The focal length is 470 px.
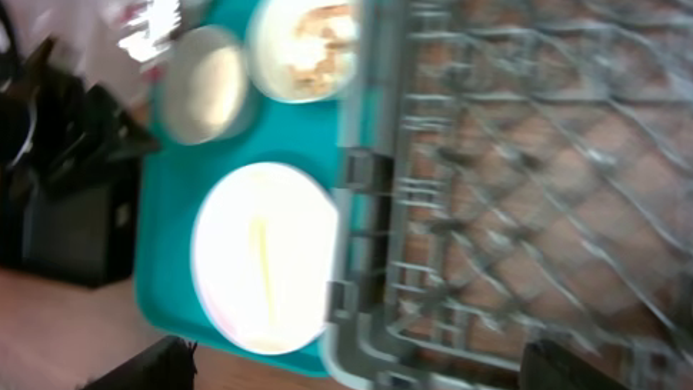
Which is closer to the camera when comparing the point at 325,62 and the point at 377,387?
the point at 377,387

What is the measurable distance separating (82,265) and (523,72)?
23.79 inches

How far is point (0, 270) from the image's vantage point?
70.4cm

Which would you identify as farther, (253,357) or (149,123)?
(149,123)

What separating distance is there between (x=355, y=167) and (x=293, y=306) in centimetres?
18.5

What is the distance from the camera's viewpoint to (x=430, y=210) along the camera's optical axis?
38.4cm

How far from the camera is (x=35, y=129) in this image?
0.35m

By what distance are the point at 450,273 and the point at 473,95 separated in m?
0.15

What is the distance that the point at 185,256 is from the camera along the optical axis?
540 mm

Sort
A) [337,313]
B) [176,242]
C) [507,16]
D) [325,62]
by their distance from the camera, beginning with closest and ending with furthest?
[337,313] → [507,16] → [325,62] → [176,242]

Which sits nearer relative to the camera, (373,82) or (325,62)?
(373,82)

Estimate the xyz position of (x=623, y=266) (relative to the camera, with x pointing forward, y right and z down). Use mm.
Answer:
(319, 194, 50)

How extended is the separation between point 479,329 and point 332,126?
0.23 meters

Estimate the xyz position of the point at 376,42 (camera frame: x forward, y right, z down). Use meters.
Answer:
(0.340, 0.022, -0.112)

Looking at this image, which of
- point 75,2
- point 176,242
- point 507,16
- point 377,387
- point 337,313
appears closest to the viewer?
point 377,387

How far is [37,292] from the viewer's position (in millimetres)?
688

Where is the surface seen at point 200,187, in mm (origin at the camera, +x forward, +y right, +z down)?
(531, -165, -8)

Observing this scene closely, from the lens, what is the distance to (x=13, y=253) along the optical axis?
0.71 m

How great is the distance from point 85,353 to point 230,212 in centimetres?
32.9

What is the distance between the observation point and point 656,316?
1.008ft

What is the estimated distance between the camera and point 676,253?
30.3 centimetres

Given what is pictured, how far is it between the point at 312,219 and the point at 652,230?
27.5 centimetres

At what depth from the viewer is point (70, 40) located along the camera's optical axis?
67.5 centimetres
